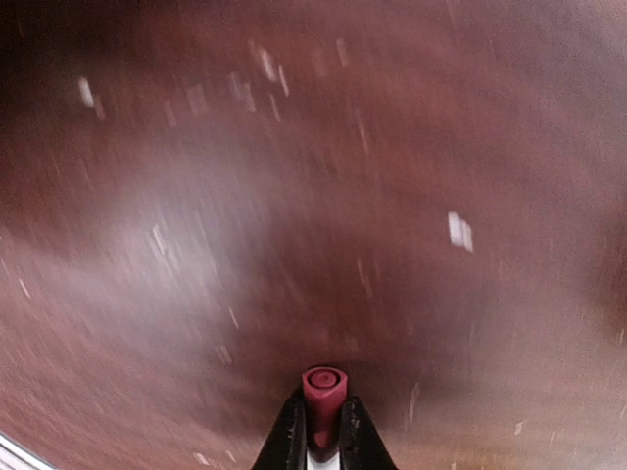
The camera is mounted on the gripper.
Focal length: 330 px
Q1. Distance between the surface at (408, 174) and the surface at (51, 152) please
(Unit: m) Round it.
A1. 0.10

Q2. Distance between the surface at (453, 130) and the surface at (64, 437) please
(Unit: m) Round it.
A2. 0.19

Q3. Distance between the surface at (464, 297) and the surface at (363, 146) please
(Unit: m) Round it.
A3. 0.05

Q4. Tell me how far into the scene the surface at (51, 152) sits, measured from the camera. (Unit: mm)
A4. 70

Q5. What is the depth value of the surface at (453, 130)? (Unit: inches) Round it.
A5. 3

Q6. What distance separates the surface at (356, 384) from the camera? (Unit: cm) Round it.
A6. 9

